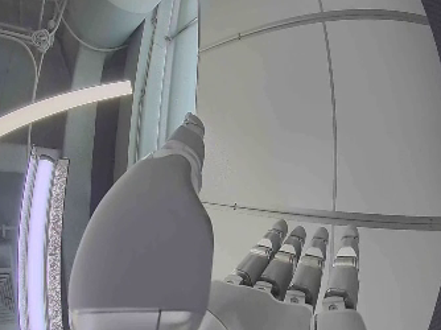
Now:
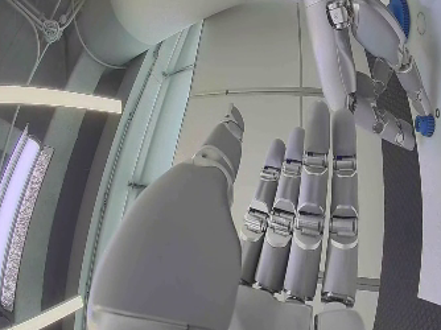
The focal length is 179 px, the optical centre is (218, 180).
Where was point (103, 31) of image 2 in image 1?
[94, 18]
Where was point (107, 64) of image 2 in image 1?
[107, 48]
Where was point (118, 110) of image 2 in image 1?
[128, 91]
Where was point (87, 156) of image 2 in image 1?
[108, 146]
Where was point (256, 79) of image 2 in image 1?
[270, 14]
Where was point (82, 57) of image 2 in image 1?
[80, 52]
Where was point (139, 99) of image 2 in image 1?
[147, 73]
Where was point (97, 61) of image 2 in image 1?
[96, 50]
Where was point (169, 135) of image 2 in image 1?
[186, 98]
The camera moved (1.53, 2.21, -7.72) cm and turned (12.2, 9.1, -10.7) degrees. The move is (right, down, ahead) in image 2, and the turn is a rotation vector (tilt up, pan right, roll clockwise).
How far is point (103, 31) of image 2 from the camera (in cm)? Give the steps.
In image 1: (94, 18)
Lens distortion: too large to triangulate
Depth by eye ≈ 123.6 cm
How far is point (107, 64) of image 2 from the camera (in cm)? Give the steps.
In image 1: (107, 48)
Lens distortion: too large to triangulate
Depth by eye ≈ 149.2 cm
